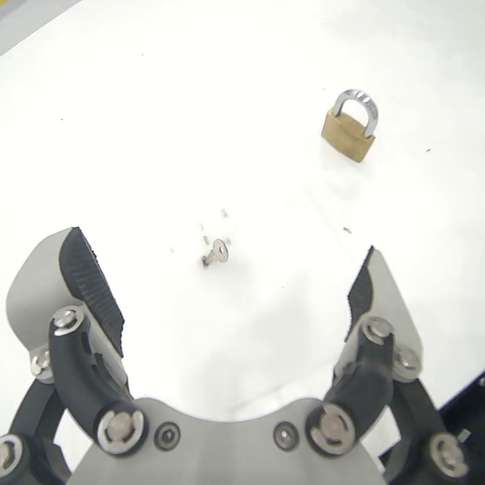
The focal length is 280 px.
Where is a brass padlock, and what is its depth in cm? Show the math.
Position in the image: (343, 131)
Edge pixels: (330, 109), (373, 135)
Span in pixels = √((373 - 330)² + (135 - 109)²) = 50 px
Physical span ≈ 4.0 cm
Distance from the camera = focal length · physical span / span in pixels = 280 · 4.0 / 50 = 22.4 cm
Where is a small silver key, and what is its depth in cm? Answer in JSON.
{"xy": [218, 253], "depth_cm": 23.2}
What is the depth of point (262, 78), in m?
0.282
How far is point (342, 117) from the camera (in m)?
0.224
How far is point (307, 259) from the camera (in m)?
0.227
